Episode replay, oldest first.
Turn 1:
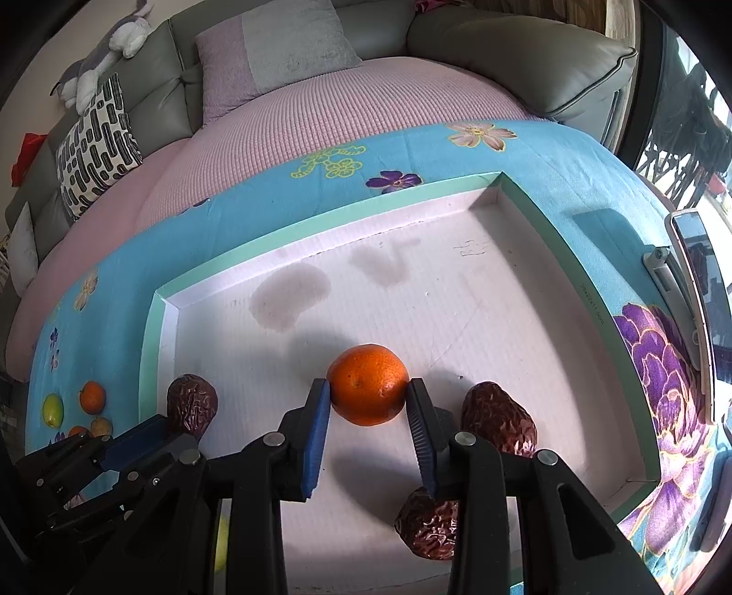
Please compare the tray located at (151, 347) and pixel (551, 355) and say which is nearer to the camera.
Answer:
Pixel (551, 355).
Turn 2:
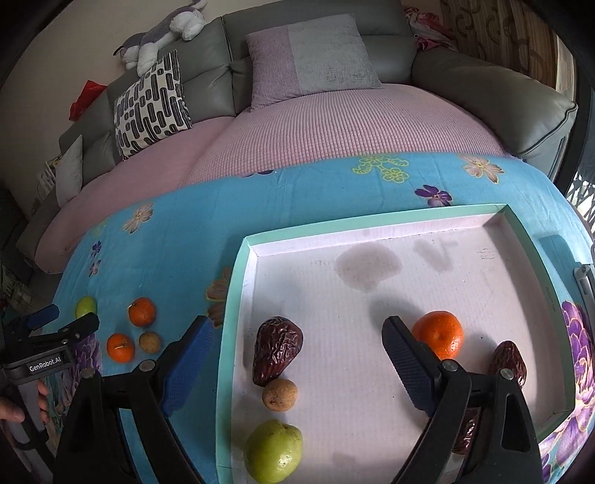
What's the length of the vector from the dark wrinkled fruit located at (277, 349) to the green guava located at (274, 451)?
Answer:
7.2 cm.
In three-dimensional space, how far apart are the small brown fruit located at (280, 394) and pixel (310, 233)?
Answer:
14.0 cm.
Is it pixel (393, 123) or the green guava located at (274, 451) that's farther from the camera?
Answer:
Pixel (393, 123).
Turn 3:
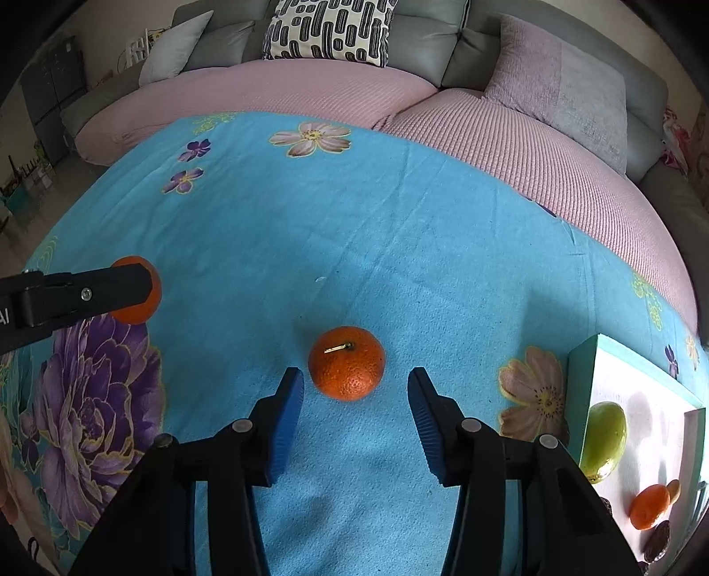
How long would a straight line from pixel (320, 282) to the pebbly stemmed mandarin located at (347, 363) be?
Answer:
6.5 cm.
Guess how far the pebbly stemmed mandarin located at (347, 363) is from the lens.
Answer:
11.3 cm.
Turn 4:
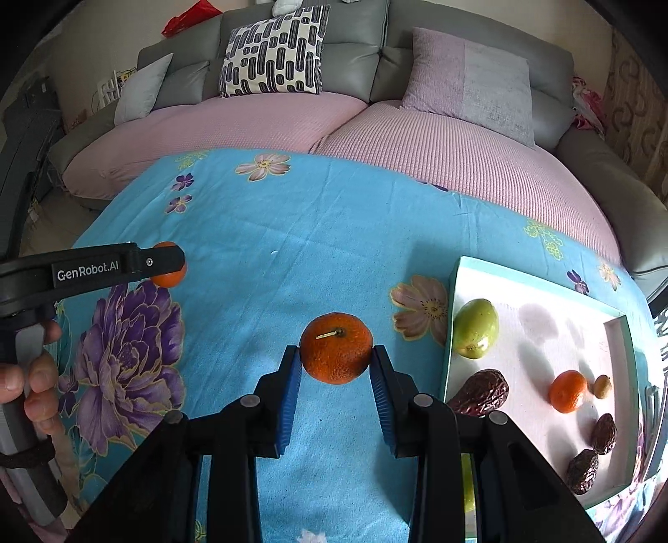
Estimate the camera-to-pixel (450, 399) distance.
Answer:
16.0 cm.
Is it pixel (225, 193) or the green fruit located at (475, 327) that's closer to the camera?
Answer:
The green fruit located at (475, 327).
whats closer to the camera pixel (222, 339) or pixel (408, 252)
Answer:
Pixel (222, 339).
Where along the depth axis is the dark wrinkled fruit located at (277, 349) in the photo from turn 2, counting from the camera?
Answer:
14.9 cm.
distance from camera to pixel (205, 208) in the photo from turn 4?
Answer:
29.7 cm.
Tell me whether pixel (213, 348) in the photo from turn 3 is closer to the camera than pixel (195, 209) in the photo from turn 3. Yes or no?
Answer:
Yes.
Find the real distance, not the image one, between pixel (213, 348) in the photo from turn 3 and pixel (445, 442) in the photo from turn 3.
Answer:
12.6 cm.
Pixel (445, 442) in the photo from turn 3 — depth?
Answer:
7.2 cm.
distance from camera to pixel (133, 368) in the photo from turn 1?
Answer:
19.6 cm.
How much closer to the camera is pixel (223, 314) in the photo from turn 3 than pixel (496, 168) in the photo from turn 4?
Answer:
22.2 cm.
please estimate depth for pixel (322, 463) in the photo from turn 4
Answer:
14.6 cm.
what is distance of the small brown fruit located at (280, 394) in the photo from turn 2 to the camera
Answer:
13.2 cm.
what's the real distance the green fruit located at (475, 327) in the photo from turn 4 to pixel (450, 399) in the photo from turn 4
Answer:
5.6 cm.
